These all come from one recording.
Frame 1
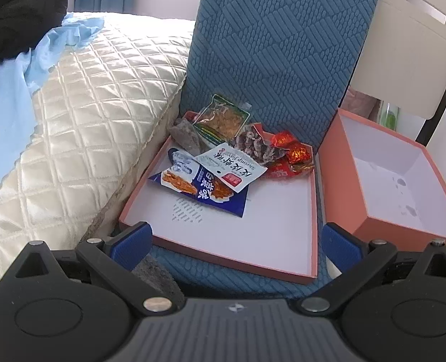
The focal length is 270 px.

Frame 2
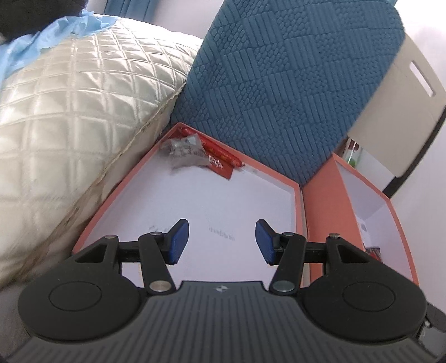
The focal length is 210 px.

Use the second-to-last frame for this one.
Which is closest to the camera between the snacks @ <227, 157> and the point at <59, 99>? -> the point at <59, 99>
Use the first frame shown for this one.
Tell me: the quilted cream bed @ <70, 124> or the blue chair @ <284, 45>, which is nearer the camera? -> the quilted cream bed
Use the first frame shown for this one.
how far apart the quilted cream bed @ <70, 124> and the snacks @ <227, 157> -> approx. 12 inches
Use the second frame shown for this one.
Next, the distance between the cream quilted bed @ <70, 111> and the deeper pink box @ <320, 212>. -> approx. 17 inches
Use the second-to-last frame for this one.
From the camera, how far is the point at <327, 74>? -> approx. 20 inches
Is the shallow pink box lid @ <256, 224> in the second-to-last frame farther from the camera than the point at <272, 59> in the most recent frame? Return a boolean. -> true
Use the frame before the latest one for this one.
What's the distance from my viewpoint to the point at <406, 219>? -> approx. 21 inches
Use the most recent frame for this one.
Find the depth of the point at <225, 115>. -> approx. 17 inches
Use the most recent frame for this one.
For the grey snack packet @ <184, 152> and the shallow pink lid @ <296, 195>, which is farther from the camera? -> the shallow pink lid
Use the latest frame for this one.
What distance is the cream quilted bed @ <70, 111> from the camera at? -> approx. 7 inches
